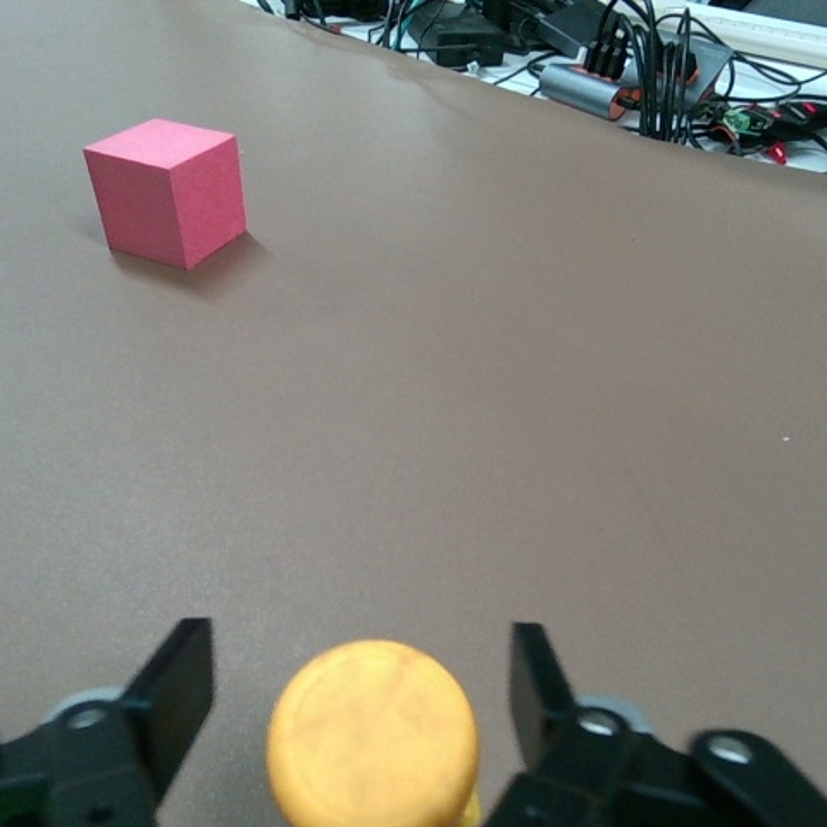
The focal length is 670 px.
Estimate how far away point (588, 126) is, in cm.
59.3
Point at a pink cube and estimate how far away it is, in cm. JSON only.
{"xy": [166, 180], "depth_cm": 34.5}
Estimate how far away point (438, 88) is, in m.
0.660
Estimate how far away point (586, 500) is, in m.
0.261
